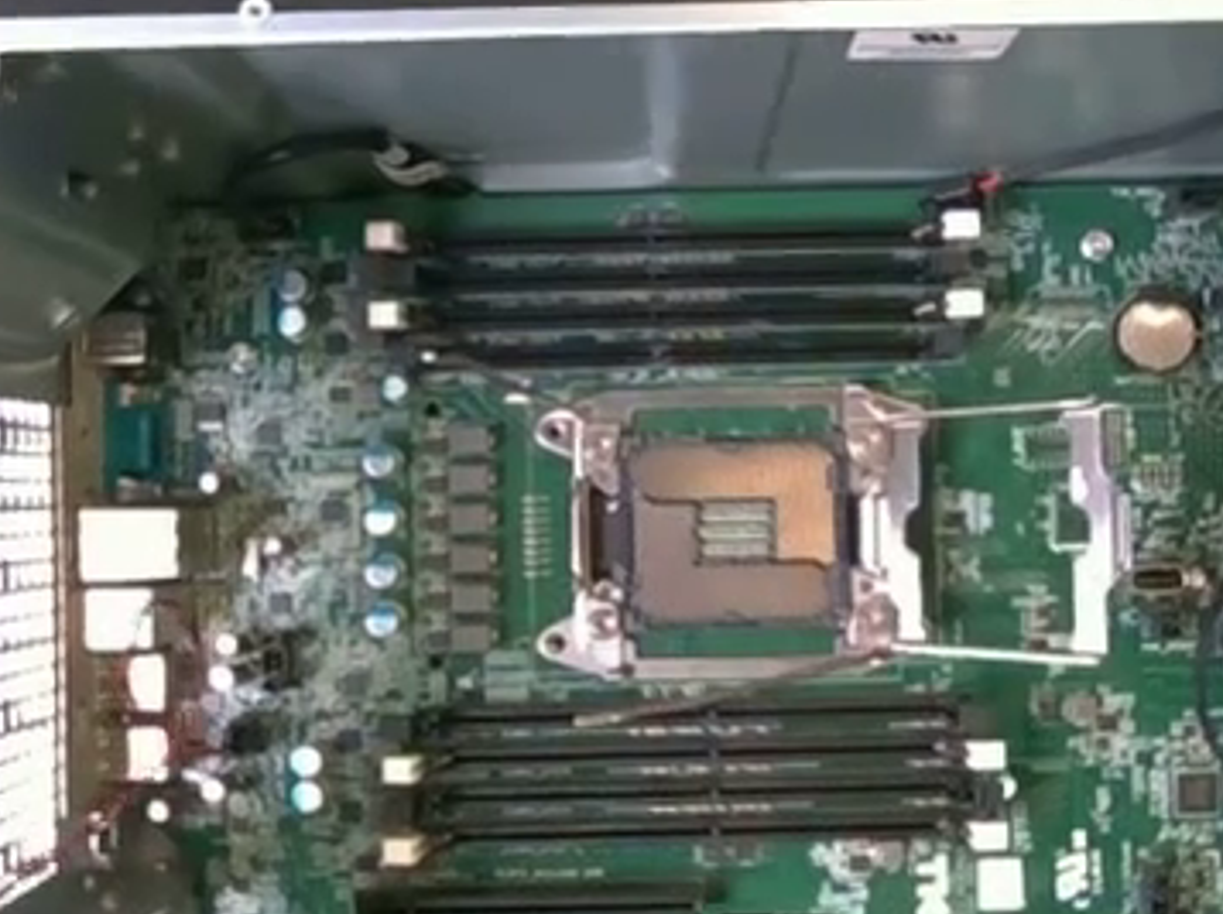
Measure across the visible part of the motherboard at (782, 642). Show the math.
Real size ≈ 28.2 cm
Edges: (110, 696), (1196, 610)
Apparent size = √((1196 − 110)² + (696 − 610)²) = 1089 px
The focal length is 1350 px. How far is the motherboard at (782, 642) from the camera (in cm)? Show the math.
Distance = focal length × real size ÷ apparent size = 1350 × 28.2 ÷ 1089 = 35.0 cm
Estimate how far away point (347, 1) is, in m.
0.210
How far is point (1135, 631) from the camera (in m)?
0.357
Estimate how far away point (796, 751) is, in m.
0.354
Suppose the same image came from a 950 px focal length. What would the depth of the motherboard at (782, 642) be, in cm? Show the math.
Distance = focal length × real size ÷ apparent size = 950 × 28.2 ÷ 1089 = 24.6 cm
